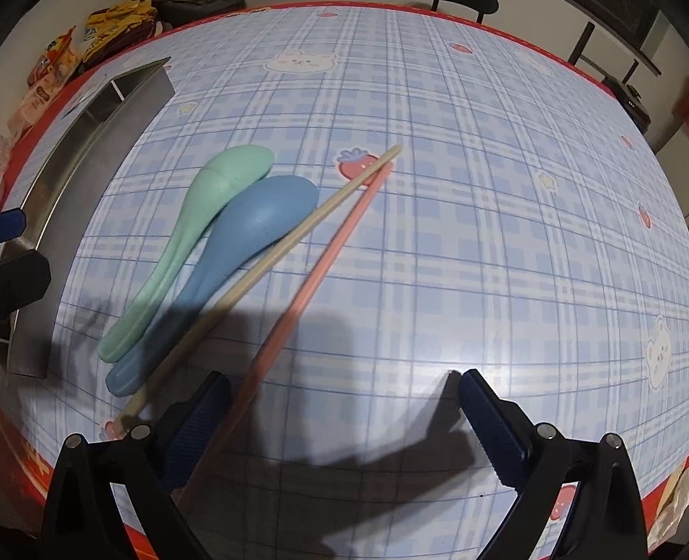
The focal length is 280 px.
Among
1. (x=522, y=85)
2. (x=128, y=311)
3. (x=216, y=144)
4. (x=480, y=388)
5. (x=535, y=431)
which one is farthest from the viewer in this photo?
(x=522, y=85)

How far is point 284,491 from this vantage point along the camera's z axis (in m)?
0.096

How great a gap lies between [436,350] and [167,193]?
0.584ft

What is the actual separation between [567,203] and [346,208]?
15.9cm

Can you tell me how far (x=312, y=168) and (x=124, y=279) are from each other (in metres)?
0.129

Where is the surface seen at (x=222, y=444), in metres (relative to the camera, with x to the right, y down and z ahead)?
(-0.055, 0.073, 0.103)

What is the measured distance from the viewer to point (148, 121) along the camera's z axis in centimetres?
17.3

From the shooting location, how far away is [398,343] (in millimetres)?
119

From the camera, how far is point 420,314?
123 mm

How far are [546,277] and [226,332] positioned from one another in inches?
6.72

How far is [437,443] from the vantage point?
0.341 ft

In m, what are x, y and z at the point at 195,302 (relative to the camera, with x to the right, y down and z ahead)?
(-0.070, 0.010, 0.119)

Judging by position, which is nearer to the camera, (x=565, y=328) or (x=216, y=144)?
(x=565, y=328)

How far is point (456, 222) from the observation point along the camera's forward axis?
14.0 cm

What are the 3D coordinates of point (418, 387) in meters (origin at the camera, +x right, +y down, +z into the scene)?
(0.032, 0.046, 0.113)

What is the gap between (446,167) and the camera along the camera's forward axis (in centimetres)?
15.3

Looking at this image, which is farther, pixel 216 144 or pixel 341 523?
pixel 216 144

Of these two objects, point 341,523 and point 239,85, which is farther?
point 239,85

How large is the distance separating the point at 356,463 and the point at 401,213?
0.397 ft

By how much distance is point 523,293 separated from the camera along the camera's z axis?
127 mm

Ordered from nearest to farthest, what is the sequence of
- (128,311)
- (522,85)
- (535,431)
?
(535,431) → (128,311) → (522,85)

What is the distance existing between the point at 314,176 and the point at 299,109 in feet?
0.223

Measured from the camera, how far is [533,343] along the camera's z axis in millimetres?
118
